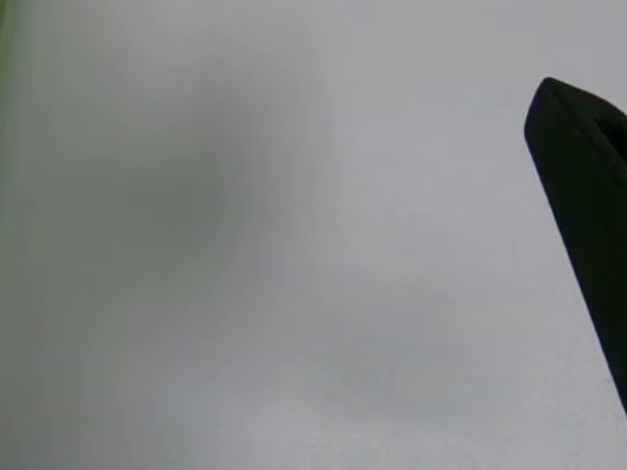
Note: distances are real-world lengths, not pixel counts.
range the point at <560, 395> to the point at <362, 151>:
9.0 centimetres
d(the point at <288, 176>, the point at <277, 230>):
1.7 centimetres
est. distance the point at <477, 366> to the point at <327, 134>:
8.1 centimetres
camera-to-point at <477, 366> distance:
27.8 centimetres
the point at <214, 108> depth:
27.4 centimetres
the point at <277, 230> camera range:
27.3 centimetres
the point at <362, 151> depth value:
28.0 centimetres
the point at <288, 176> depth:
27.5 centimetres
